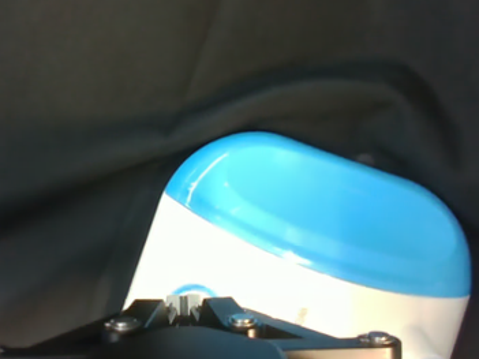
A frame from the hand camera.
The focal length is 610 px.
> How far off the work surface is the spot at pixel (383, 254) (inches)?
It's 0.8 inches up.
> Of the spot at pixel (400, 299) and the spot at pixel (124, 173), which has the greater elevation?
The spot at pixel (400, 299) is higher.
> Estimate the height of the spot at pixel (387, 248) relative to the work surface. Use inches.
Its height is 0.8 inches.
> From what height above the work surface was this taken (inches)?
It's 11.4 inches up.
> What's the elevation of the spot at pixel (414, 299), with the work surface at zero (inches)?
It's 0.9 inches up.
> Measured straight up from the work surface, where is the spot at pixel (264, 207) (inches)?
It's 0.7 inches up.
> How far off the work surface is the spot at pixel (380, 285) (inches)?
It's 0.9 inches up.
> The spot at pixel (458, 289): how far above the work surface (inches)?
Its height is 0.6 inches.
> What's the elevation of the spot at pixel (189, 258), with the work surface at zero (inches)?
Its height is 0.8 inches.
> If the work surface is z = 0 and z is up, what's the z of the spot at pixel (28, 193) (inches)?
Its height is 0.0 inches.
